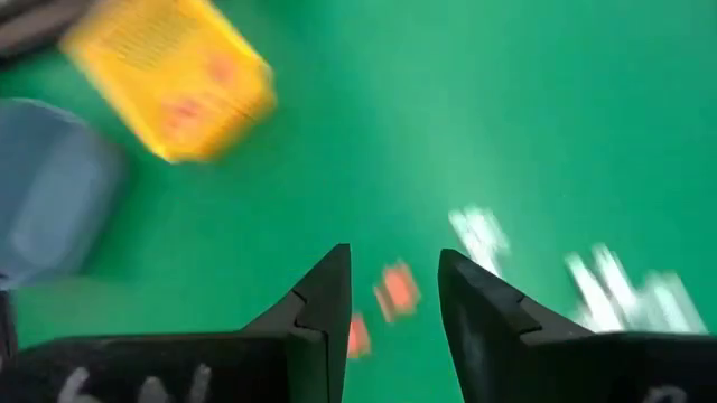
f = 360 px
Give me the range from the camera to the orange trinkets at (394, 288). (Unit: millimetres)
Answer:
310
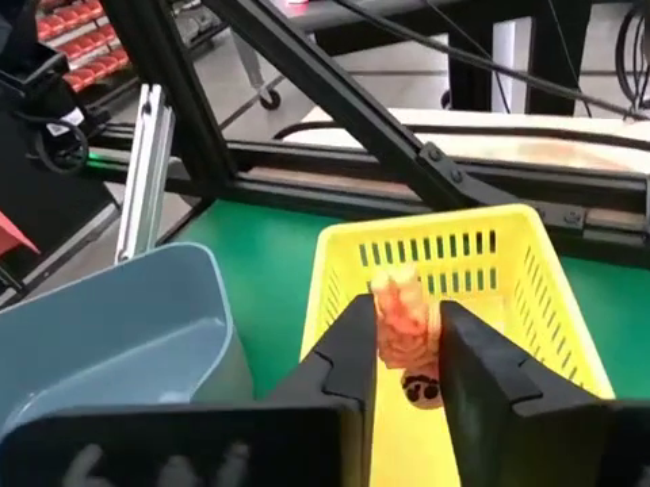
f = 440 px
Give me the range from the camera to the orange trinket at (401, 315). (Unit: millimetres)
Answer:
99
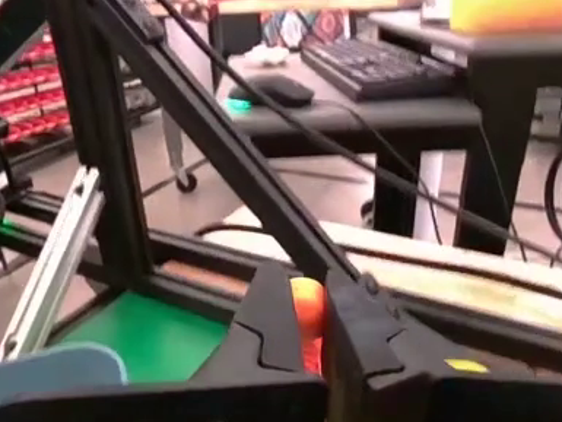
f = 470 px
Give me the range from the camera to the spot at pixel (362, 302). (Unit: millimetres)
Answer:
89
